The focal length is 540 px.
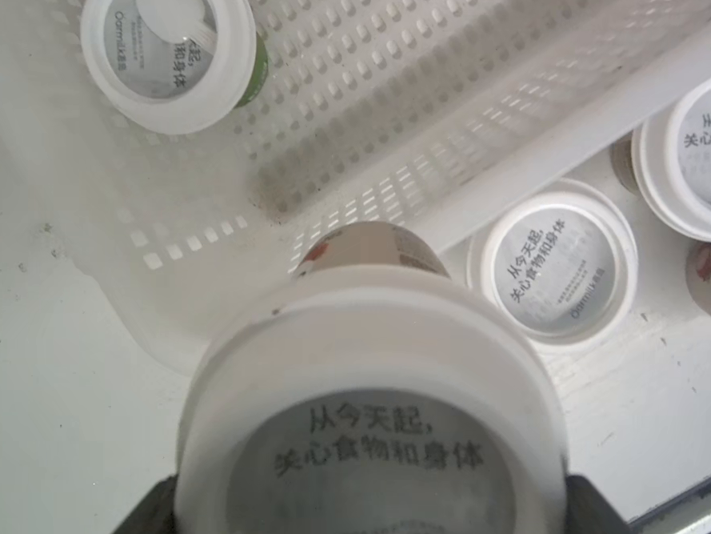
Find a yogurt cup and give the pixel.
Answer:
(370, 457)

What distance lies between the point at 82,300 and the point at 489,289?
0.238 metres

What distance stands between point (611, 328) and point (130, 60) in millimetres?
222

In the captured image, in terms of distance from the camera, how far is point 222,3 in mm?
209

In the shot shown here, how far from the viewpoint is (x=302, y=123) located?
291mm

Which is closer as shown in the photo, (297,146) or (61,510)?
(297,146)

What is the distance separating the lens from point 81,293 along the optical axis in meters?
0.325

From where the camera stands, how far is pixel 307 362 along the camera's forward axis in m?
0.077

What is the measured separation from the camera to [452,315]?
8.2 cm

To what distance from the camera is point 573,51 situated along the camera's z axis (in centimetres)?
26.4

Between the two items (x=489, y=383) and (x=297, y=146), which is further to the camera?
(x=297, y=146)

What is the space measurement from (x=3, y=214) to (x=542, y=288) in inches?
11.93

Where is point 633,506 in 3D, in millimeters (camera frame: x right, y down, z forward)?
(154, 122, 308)

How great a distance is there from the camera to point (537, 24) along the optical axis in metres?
0.269

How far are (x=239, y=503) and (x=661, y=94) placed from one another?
0.176 metres

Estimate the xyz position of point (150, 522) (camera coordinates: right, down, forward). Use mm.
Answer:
(-30, 35, 87)

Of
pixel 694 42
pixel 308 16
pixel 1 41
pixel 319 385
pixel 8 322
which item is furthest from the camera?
pixel 8 322

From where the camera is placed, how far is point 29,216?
321mm
